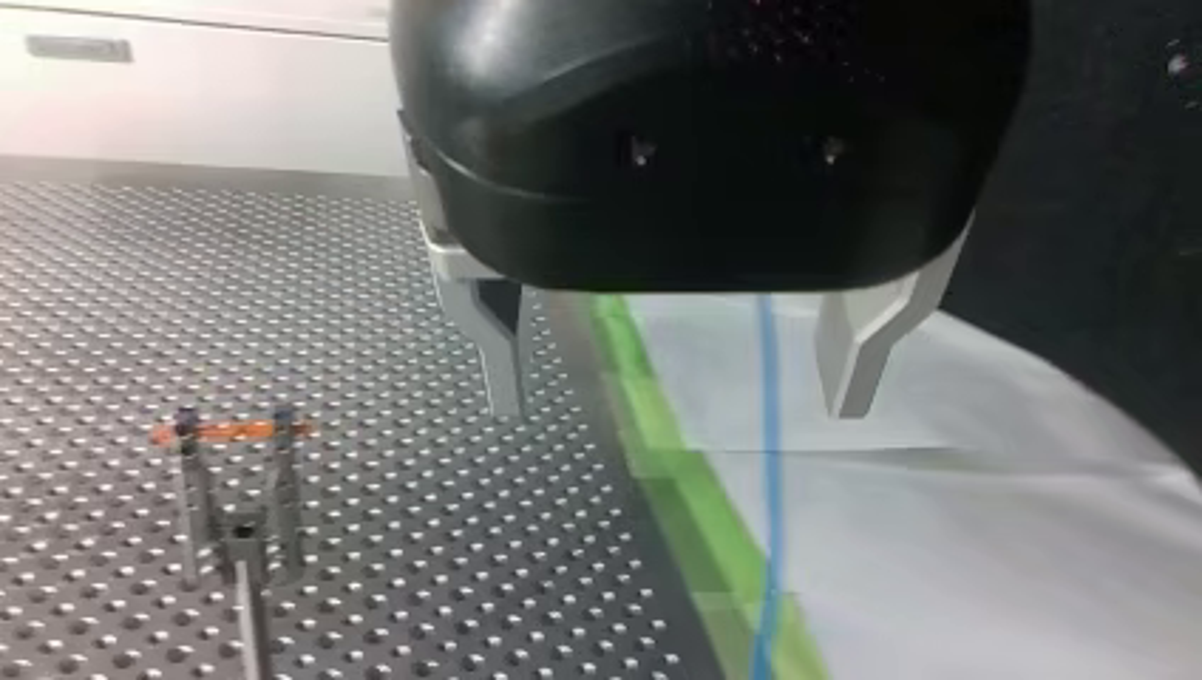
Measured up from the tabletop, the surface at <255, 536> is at 12.3 cm.
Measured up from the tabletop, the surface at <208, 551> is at 11.7 cm.
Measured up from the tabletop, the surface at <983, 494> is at 0.0 cm.
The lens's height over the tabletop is 31.4 cm.
